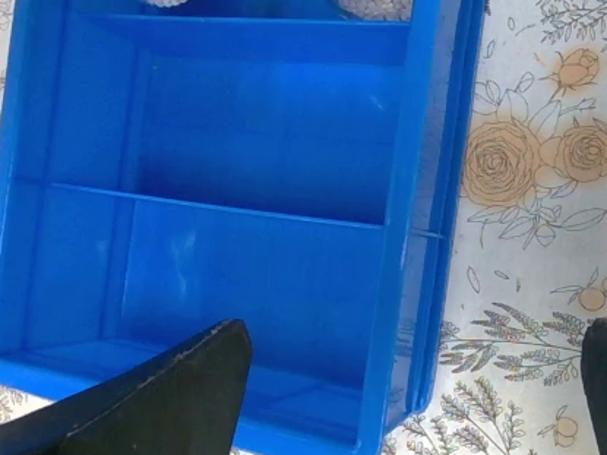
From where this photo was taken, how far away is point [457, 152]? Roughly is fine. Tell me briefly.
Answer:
294 mm, roughly.
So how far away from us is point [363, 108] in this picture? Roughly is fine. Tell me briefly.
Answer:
Roughly 321 mm from the viewpoint.
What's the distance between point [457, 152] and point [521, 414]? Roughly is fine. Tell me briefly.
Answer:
127 mm
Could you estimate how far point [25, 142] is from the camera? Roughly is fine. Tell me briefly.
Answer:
I'd say 312 mm.
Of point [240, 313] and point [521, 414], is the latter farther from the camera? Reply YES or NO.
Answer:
NO.
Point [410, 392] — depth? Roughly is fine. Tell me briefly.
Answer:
Estimated at 283 mm.
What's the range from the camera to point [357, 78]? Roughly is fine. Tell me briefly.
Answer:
323 mm or so.
